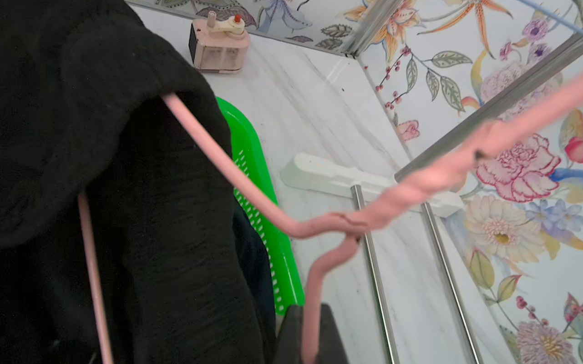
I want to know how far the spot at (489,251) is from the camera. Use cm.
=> ~59 cm
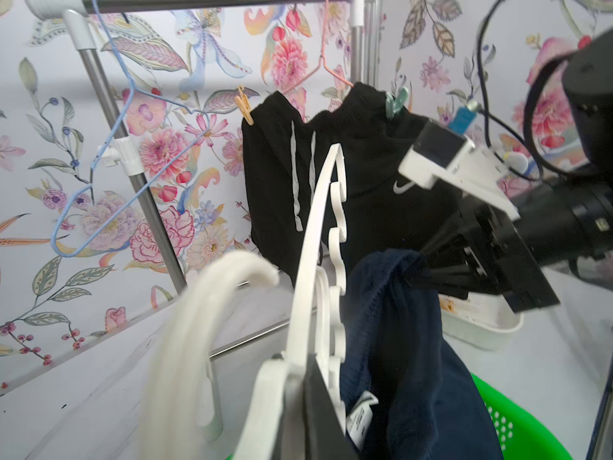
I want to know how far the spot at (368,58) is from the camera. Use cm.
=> ~85 cm
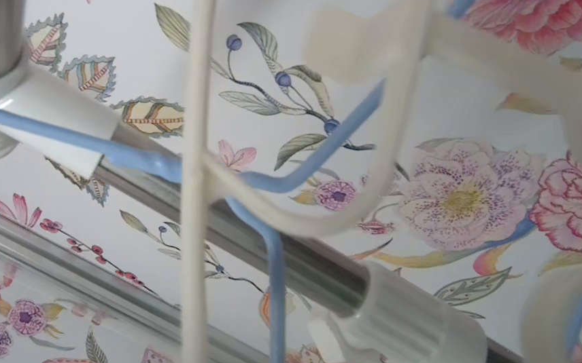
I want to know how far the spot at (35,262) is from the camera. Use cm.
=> ~49 cm
